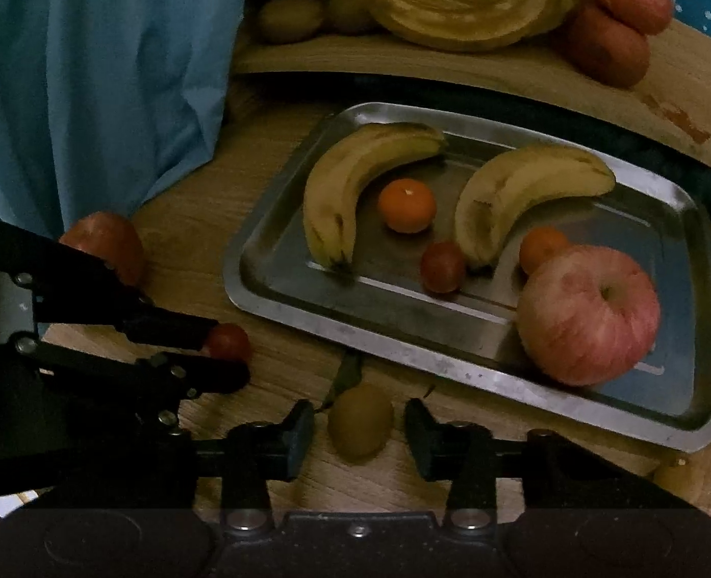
Input: Now find how far the spot at pixel (x=457, y=380) is from the kiwi at (x=360, y=419). Use centimetres.
Output: 4.6 cm
Input: Distance of the spot at pixel (x=117, y=368) relative to the spot at pixel (x=431, y=362)? Use centimetres.
Output: 12.8 cm
Input: Depth check: which is nearer the camera, the spot at pixel (x=544, y=200) or the kiwi at (x=360, y=419)?
Output: the kiwi at (x=360, y=419)
Input: If you measured straight from the spot at pixel (x=544, y=200) to the spot at pixel (x=600, y=48) with a ruler, what would you get? Use centimetres.
Output: 13.1 cm
Input: Say the depth of the spot at pixel (x=257, y=211). Use centimetres.
Output: 23.3 cm
